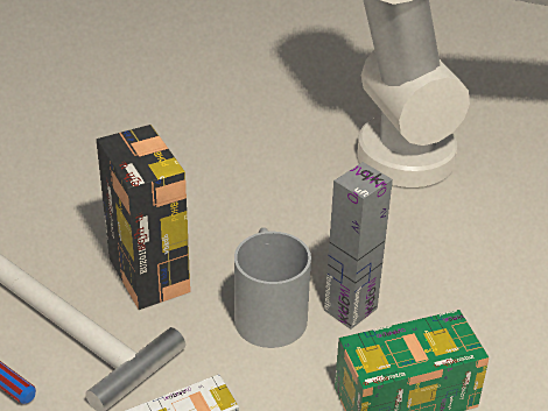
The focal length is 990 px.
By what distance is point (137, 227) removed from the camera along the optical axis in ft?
3.357

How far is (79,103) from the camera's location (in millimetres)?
1400

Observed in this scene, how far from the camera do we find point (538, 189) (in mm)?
1271

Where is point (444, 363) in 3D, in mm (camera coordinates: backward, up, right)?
(-944, -151, 163)

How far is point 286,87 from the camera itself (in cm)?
144.1

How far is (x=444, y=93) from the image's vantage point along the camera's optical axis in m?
1.192

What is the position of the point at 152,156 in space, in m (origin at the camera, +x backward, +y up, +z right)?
(-1.026, 0.051, -0.125)

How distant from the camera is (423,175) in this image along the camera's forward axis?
1252 millimetres

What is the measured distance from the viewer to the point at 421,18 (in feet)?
3.705

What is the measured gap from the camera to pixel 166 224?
103.9cm

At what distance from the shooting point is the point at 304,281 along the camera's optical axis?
1.020 meters
